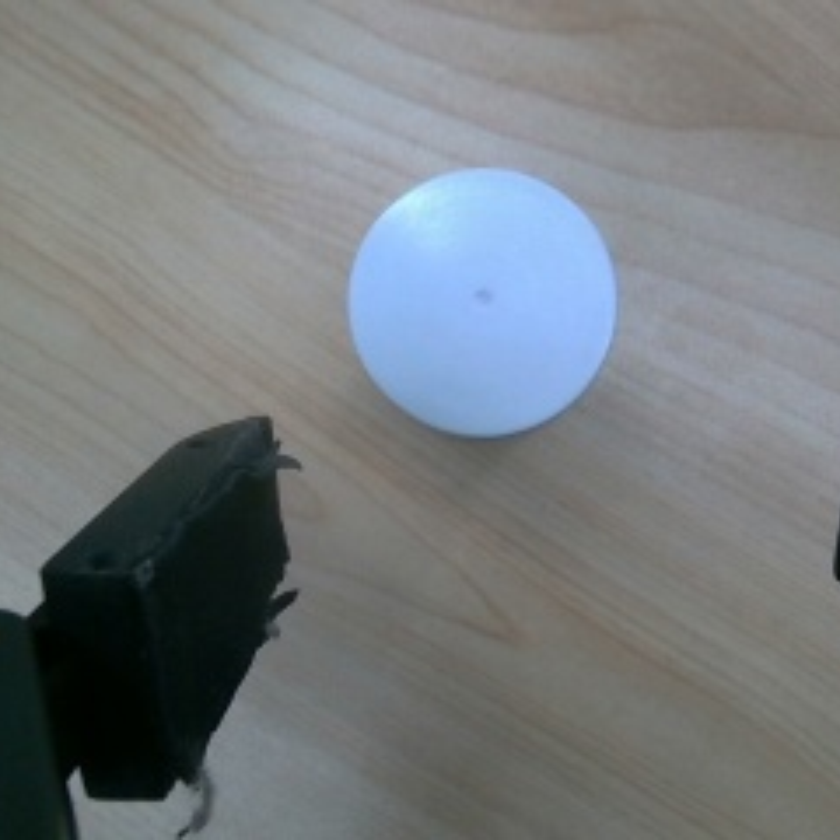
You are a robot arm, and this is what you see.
the white disc broader than 9 centimeters
Format: JSON
Answer:
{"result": false}
depth from camera for the white disc
Measure in centimeters. Format: JSON
Answer:
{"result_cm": 11.3}
